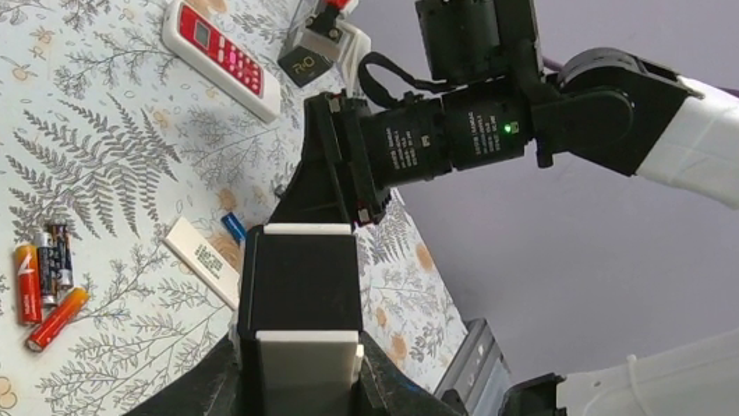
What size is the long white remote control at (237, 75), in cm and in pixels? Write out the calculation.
True span: about 13.2 cm
Edges: (165, 15), (279, 109)
Apparent span = sqrt((279 - 165)^2 + (109 - 15)^2) = 148 px
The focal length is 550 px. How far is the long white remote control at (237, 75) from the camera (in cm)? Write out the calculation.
Depth = focal length * true span / apparent span = 550 * 13.2 / 148 = 49.1 cm
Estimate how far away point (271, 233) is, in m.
0.112
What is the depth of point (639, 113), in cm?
32.4
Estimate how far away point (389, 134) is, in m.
0.380
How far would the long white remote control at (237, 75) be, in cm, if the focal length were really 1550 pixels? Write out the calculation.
Depth = focal length * true span / apparent span = 1550 * 13.2 / 148 = 138.2 cm
